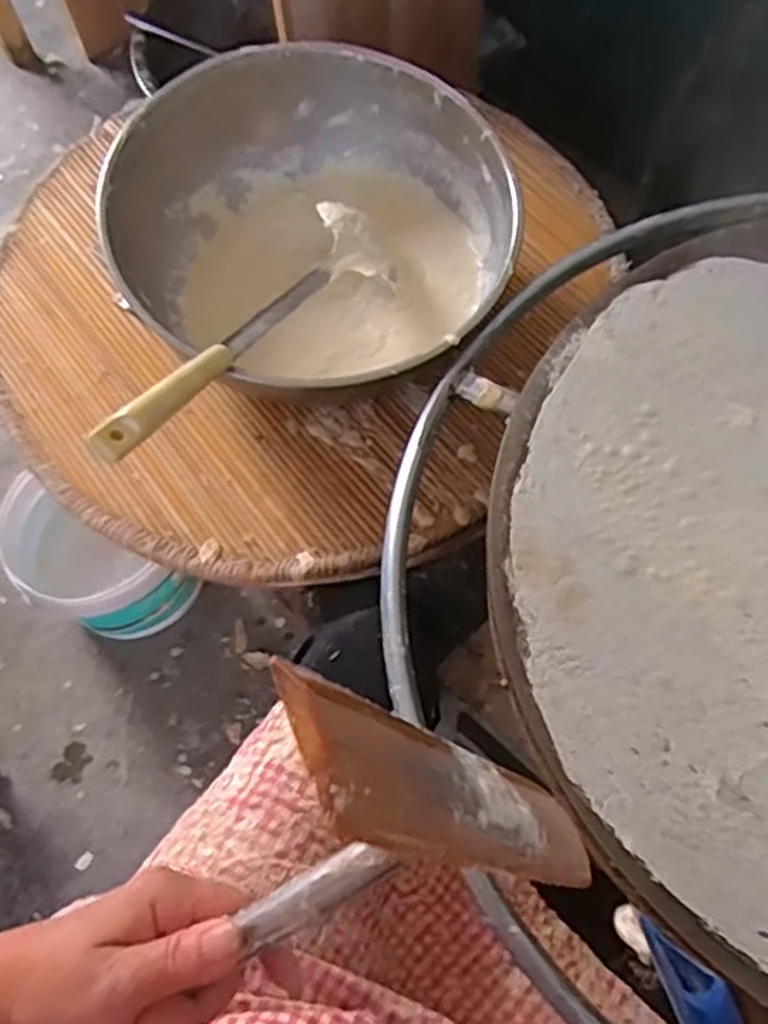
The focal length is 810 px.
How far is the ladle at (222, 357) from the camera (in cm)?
64.5
